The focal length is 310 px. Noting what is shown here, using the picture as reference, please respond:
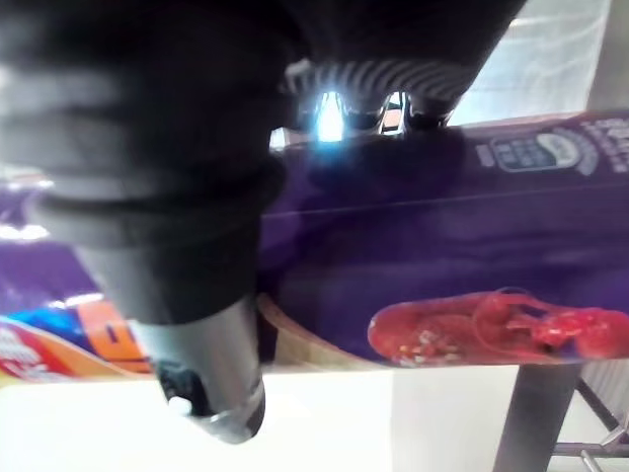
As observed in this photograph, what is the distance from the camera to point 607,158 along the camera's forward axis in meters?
0.081

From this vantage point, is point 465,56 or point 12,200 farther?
point 12,200

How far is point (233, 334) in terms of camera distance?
0.067m

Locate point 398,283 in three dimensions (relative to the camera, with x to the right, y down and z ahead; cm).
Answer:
(2.2, 1.2, 7.9)

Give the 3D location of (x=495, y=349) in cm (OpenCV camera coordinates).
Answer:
(4.9, 3.1, 8.3)

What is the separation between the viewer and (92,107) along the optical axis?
0.040m

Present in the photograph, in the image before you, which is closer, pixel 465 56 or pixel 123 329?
pixel 465 56

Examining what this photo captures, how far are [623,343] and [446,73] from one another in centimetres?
8.5

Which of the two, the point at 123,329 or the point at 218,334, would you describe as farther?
the point at 123,329

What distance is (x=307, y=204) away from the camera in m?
0.081

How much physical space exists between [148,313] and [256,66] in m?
0.049

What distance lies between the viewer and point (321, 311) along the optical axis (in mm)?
82

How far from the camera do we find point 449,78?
0.072 metres

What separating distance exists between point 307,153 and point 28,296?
8.9 cm

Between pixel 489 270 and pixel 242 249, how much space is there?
0.200 ft

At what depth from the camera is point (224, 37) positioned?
1.67 inches

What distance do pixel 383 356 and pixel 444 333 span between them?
0.057 ft

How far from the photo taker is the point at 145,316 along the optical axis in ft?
0.197

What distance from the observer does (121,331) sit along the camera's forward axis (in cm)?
8.5

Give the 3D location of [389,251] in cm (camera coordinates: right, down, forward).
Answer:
(1.9, 0.4, 7.8)

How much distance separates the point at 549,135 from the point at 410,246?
0.052 meters
